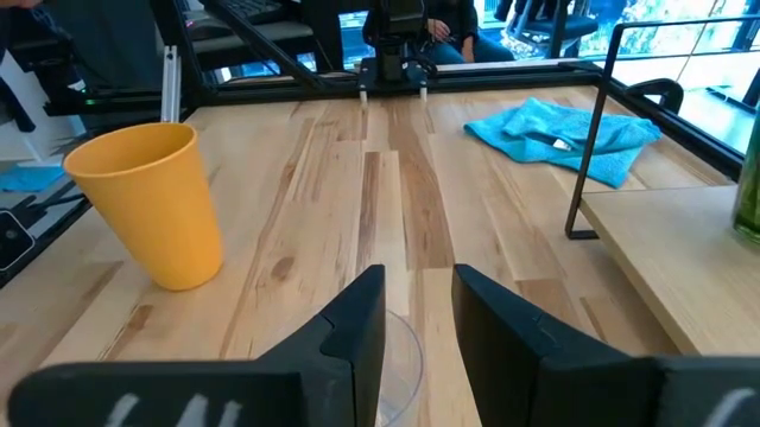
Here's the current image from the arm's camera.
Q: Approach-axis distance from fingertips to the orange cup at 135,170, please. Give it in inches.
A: Around 5.6 inches
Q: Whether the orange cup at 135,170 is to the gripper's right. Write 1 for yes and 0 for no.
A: 0
